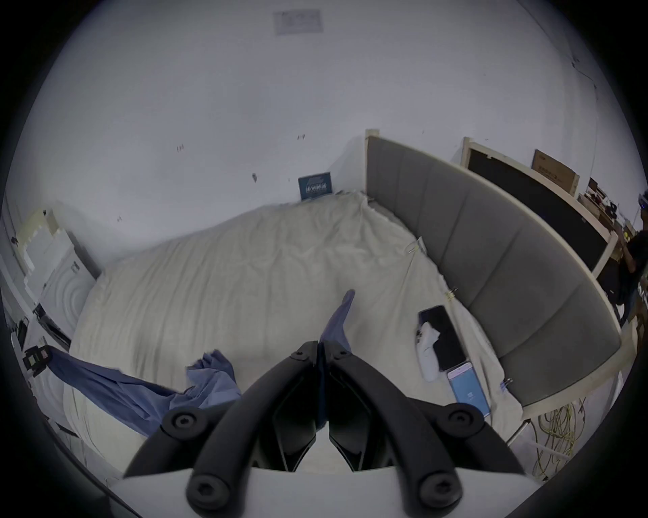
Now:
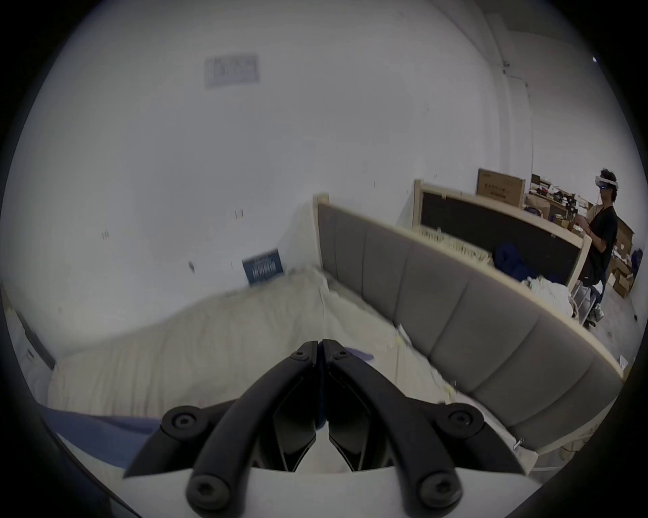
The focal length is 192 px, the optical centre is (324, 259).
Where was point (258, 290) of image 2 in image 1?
[308, 202]
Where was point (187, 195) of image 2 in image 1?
[257, 120]
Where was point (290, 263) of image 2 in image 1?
[339, 185]
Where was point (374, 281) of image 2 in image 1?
[404, 197]
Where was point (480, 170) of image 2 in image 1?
[537, 151]
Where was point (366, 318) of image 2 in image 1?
[393, 227]
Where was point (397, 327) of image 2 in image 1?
[417, 238]
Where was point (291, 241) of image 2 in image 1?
[342, 167]
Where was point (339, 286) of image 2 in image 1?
[376, 205]
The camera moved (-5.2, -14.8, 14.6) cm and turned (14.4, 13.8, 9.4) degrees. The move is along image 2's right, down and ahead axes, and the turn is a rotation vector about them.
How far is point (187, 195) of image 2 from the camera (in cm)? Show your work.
Same point in image 1: (257, 120)
Lens distortion: too large to triangulate
Depth: about 58.0 cm
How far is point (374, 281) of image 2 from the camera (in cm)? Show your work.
Same point in image 1: (404, 197)
Lens distortion: too large to triangulate
Depth: about 55.6 cm
